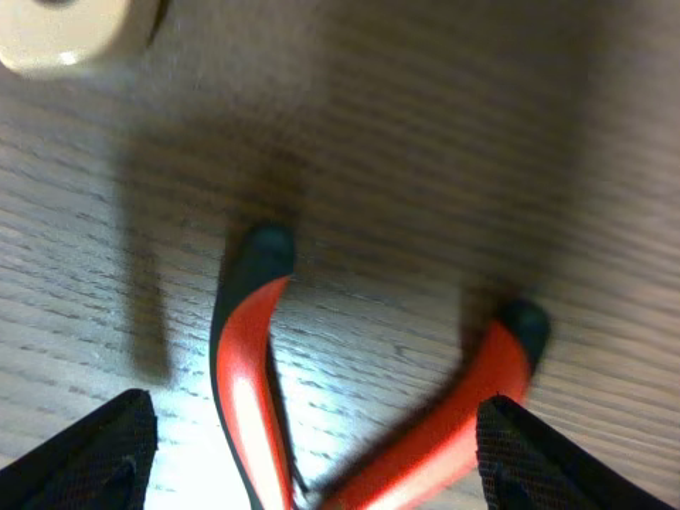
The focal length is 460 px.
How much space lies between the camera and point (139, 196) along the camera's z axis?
0.307 ft

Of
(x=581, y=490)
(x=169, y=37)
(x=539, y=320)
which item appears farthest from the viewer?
(x=539, y=320)

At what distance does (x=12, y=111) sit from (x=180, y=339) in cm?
5.7

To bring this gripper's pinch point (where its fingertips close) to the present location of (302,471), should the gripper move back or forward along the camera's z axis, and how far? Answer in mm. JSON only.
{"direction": "forward", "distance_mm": 20}

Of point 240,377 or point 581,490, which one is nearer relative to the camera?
point 581,490

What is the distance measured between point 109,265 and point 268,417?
48 mm

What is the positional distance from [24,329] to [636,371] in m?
0.147

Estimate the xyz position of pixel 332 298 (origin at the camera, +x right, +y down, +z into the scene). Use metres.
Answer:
(-0.002, 0.010, 0.104)

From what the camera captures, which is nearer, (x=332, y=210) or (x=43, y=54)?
(x=43, y=54)

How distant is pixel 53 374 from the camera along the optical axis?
102 millimetres

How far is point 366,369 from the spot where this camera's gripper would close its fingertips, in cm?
2.0

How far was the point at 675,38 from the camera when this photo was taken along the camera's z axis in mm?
98

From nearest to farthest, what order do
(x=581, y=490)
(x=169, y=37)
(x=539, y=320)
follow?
(x=581, y=490), (x=169, y=37), (x=539, y=320)

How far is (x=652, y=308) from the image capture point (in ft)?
0.376

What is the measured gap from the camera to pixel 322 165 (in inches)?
3.79

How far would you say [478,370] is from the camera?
0.360ft

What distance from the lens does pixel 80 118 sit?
8.8 cm

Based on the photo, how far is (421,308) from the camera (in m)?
0.108

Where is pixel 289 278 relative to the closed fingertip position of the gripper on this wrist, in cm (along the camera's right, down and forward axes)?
(-0.6, -2.9, 0.6)

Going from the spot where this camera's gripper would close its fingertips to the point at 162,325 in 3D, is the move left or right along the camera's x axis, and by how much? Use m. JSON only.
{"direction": "left", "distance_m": 0.035}

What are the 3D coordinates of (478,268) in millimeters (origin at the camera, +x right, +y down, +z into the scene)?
(31, 3, 106)

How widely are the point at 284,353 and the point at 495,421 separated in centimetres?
4.7

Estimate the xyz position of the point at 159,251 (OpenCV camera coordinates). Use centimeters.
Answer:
(-3.9, -0.1, 9.7)

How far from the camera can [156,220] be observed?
95 millimetres

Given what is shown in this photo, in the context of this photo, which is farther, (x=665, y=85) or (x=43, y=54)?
(x=665, y=85)

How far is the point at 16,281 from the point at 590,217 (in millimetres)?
127

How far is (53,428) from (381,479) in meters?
0.080
